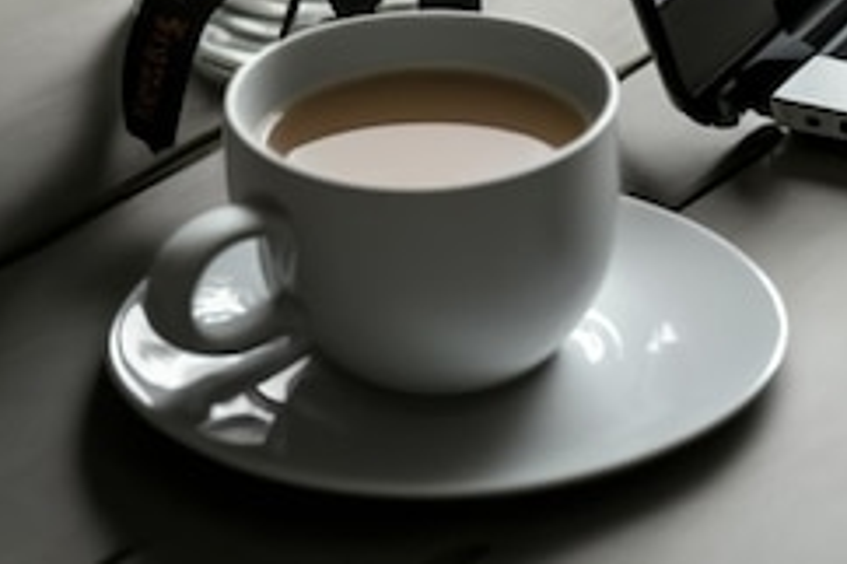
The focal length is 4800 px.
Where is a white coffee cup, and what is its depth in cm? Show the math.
Location: (407, 201)
Edge pixels: (145, 289), (617, 127)
Span in the image = sqrt((617 - 145)**2 + (289 - 127)**2) = 499 px
Real span ~ 11.1 cm
Depth = focal length * real span / span in the image = 4800 * 11.1 / 499 = 106.8 cm
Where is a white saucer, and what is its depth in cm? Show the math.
Location: (502, 432)
Edge pixels: (138, 411), (782, 341)
Span in the image = sqrt((782 - 138)**2 + (411 - 341)**2) = 648 px
Real span ~ 14.7 cm
Depth = focal length * real span / span in the image = 4800 * 14.7 / 648 = 108.9 cm
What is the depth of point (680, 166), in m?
1.204
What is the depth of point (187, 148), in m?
1.199
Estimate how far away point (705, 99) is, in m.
1.209
